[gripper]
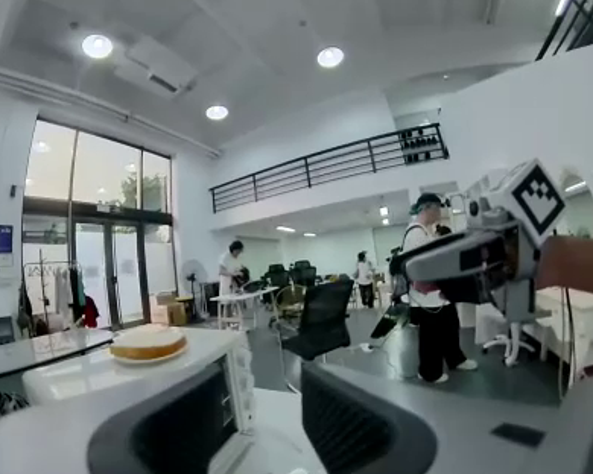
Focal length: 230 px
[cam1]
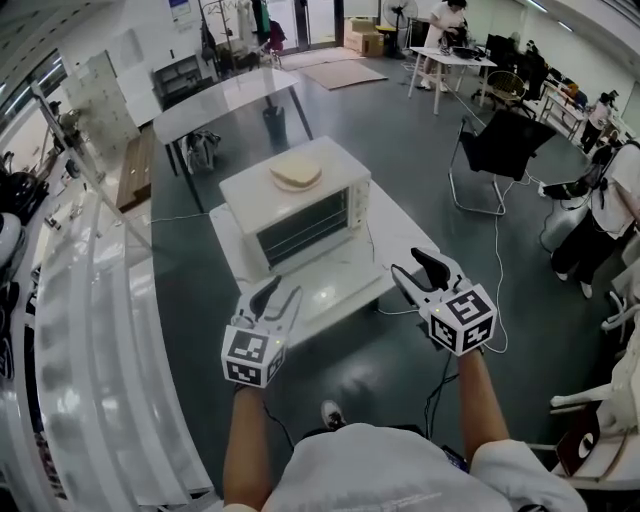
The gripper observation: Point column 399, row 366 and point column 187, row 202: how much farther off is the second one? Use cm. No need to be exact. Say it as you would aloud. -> Three hundred sixty-five centimetres.
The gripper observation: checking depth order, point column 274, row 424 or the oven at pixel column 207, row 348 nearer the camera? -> The oven at pixel column 207, row 348.
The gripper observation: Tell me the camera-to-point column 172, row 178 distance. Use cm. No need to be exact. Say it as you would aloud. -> Five hundred fifty-nine centimetres.
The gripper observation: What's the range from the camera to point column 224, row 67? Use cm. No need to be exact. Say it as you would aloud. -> Four hundred fifty-five centimetres.
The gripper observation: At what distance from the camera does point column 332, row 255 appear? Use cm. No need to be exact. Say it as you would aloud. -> Eight hundred twenty centimetres.
